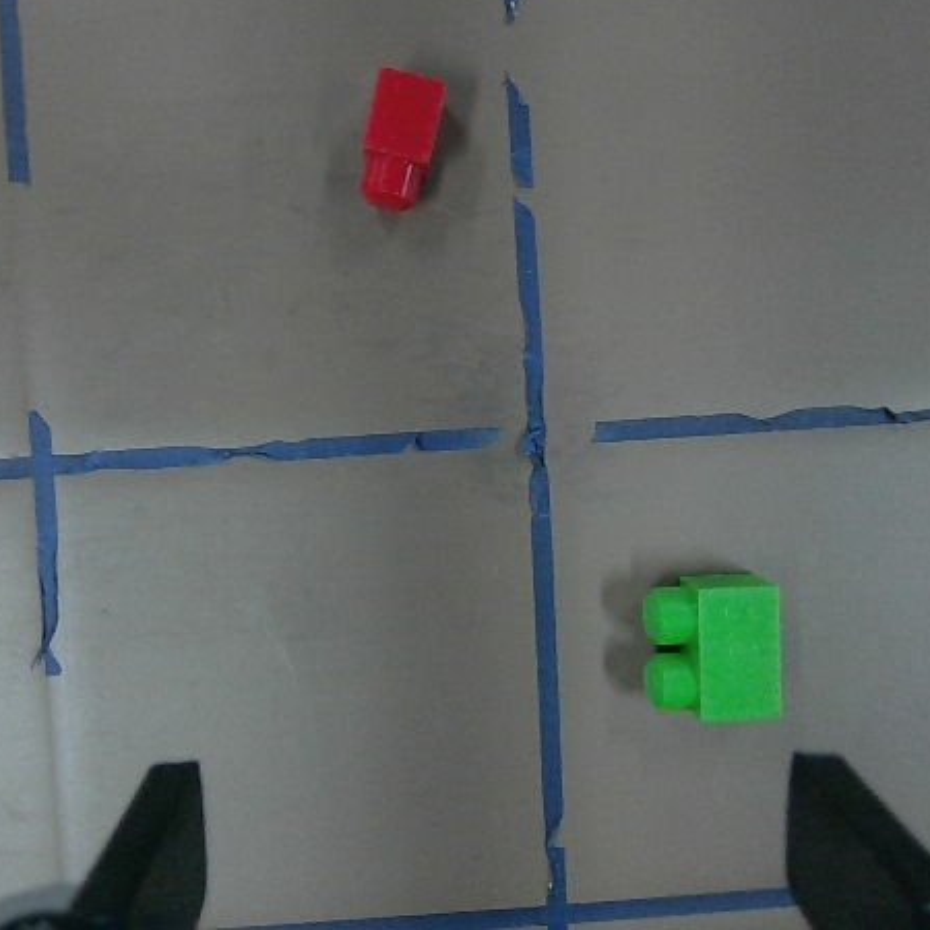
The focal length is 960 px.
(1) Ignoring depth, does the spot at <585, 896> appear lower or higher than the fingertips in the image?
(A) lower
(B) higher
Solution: A
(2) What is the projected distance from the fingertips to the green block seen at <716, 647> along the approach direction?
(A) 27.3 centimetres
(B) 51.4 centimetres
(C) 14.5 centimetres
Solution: A
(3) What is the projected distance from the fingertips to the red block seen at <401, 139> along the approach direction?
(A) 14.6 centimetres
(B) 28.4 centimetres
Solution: B
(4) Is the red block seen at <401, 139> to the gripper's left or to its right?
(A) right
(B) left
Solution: B
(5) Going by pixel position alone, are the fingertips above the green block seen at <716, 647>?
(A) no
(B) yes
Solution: A
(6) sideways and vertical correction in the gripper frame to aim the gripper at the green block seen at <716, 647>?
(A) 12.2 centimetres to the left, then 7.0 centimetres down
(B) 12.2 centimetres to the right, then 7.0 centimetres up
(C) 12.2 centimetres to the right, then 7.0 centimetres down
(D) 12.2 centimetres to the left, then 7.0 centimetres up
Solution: C
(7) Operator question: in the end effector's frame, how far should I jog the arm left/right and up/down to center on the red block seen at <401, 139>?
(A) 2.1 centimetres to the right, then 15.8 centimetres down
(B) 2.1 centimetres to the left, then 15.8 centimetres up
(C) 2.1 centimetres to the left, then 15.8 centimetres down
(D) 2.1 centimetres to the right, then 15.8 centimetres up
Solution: B
